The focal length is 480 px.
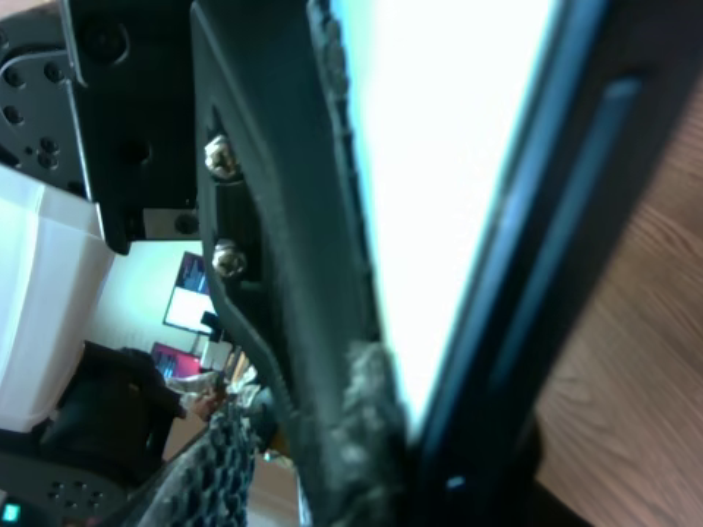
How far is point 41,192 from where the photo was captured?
19.6 cm

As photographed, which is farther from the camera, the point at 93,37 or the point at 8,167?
the point at 8,167

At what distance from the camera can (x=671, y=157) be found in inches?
16.80

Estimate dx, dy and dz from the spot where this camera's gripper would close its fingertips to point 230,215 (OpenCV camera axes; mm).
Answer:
(-23, -43, -6)

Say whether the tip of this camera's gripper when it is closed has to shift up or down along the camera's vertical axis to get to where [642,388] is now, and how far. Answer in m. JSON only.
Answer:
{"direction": "down", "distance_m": 0.066}

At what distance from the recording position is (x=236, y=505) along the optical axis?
82 millimetres

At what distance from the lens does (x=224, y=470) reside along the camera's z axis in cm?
7.6

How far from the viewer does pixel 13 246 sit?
0.697 feet

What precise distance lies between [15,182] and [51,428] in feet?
0.590

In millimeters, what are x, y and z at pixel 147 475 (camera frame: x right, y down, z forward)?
(-137, 143, 320)

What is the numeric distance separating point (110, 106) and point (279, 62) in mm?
59

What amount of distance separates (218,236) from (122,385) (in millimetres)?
294

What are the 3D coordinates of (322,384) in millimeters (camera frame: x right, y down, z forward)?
(-3, 13, 50)

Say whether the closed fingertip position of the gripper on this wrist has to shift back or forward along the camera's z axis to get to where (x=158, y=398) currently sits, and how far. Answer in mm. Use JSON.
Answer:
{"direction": "forward", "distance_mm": 259}

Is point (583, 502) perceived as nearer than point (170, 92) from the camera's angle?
No

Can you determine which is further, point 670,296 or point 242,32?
point 670,296

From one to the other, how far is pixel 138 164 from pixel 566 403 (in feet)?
1.467

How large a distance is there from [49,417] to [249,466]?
10.85 inches

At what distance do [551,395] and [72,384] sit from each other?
414 millimetres

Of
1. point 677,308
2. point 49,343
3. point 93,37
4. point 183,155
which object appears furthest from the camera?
point 677,308

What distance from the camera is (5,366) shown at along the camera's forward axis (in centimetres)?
25.9

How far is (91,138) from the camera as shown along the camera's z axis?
0.105 m

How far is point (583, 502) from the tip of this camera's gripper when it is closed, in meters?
0.391

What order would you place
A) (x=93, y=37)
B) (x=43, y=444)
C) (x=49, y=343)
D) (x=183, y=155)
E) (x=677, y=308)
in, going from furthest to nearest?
(x=677, y=308), (x=43, y=444), (x=49, y=343), (x=183, y=155), (x=93, y=37)

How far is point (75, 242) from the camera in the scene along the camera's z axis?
0.701ft

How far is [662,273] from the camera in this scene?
0.394 m

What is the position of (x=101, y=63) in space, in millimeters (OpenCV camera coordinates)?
(-48, -38, 90)
